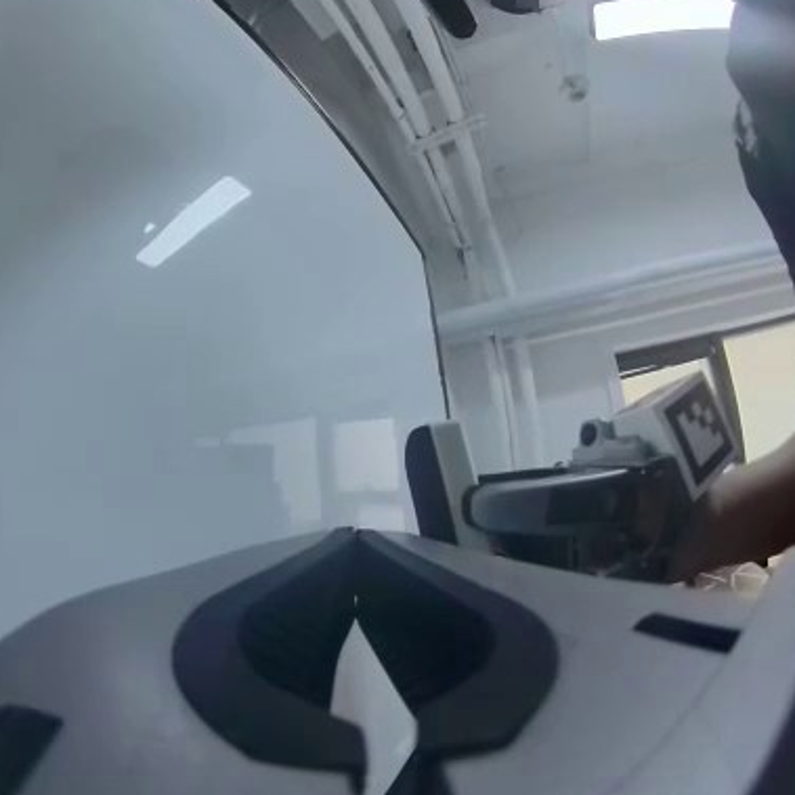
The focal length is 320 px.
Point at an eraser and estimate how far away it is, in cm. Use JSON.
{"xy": [437, 483], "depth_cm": 16.6}
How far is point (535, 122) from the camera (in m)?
1.712
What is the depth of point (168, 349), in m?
0.156
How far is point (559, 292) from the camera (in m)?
1.589
